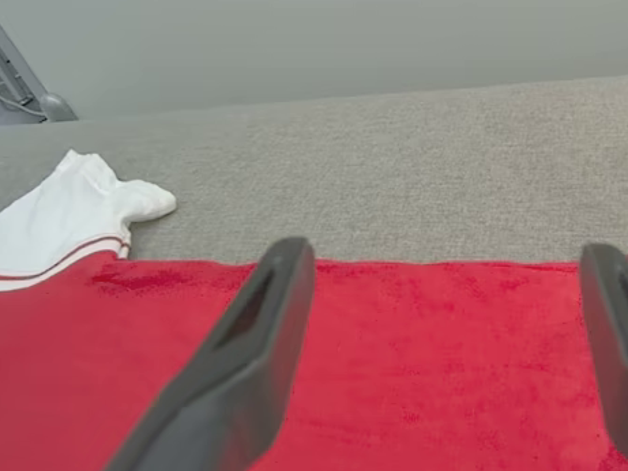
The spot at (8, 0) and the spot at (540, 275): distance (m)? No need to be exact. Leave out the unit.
0.80
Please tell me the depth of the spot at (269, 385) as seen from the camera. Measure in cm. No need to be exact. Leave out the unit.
9
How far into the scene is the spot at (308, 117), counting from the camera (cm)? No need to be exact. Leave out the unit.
47
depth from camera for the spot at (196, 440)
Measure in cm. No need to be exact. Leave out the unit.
8
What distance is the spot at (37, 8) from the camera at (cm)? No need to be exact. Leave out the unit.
85
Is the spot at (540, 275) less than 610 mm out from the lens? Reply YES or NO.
YES
